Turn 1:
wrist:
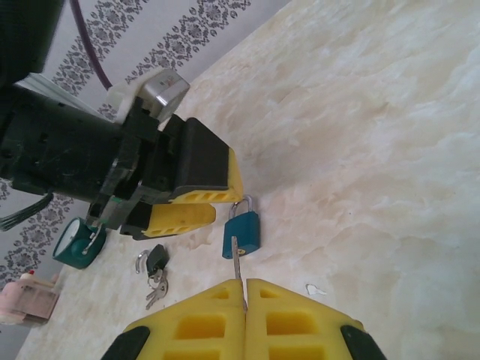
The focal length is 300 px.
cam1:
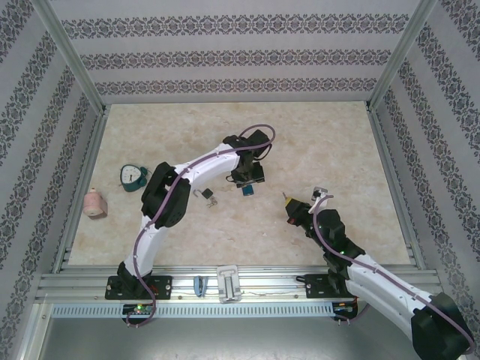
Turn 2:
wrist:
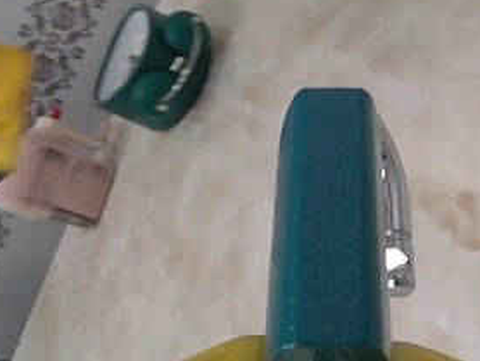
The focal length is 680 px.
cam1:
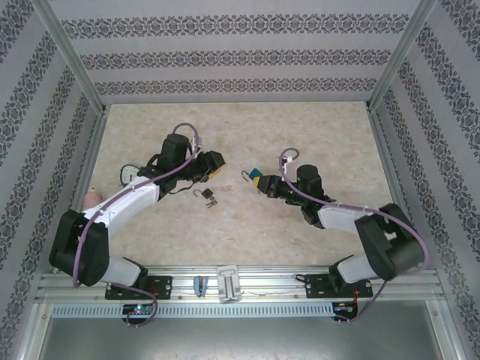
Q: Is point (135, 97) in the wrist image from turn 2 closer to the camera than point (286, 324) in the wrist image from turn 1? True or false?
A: False.
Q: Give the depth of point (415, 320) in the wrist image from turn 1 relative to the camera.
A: Roughly 0.15 meters.
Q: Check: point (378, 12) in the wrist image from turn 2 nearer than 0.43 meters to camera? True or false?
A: True.
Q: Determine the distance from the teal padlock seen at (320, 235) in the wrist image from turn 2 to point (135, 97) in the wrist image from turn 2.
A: Roughly 0.42 meters.
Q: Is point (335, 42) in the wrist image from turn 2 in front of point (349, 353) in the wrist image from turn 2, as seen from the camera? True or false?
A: False.
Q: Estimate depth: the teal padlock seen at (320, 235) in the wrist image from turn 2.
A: Roughly 0.07 meters.
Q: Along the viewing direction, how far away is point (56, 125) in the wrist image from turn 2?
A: Roughly 0.61 meters.
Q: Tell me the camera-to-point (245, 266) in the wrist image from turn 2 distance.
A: Roughly 0.37 meters.
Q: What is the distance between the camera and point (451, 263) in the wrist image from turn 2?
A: Roughly 0.24 meters.
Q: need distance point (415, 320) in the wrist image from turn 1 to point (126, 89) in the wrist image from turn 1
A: Roughly 0.23 meters.
